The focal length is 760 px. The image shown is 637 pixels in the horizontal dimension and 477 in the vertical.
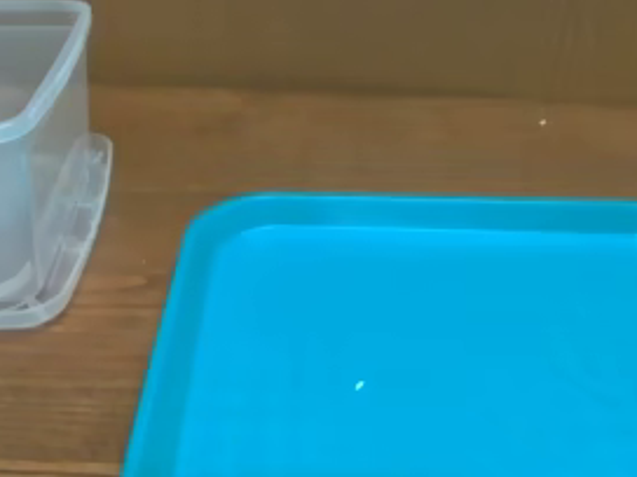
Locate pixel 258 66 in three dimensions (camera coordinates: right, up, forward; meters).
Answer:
(-0.047, 0.137, 0.600)

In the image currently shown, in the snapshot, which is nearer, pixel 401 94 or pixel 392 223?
pixel 392 223

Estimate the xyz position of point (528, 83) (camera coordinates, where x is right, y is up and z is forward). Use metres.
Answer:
(0.169, 0.126, 0.607)

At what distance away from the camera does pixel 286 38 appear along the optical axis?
23.10 inches

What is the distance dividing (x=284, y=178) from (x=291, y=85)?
142 mm

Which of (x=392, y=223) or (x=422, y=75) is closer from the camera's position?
(x=392, y=223)

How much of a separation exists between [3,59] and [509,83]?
0.377m

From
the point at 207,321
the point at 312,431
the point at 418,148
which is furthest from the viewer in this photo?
the point at 418,148

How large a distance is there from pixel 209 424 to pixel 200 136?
27.3 cm

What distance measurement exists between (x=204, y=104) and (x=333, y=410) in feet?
1.090

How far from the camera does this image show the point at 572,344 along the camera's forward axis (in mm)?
365

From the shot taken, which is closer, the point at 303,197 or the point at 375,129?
the point at 303,197

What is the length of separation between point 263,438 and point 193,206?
188mm

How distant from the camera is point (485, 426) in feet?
1.050

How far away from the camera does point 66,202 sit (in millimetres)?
408

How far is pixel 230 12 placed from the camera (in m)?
0.575

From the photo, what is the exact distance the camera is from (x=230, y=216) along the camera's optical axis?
430 mm

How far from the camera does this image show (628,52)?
593 mm

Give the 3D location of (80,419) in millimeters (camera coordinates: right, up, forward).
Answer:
(-98, -75, 319)

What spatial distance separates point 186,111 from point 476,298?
11.44 inches

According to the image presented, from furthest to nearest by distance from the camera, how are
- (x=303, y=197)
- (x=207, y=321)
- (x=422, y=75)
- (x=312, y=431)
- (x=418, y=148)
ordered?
(x=422, y=75)
(x=418, y=148)
(x=303, y=197)
(x=207, y=321)
(x=312, y=431)

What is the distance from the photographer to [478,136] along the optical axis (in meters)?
0.556

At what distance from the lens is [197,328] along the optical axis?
36.2cm
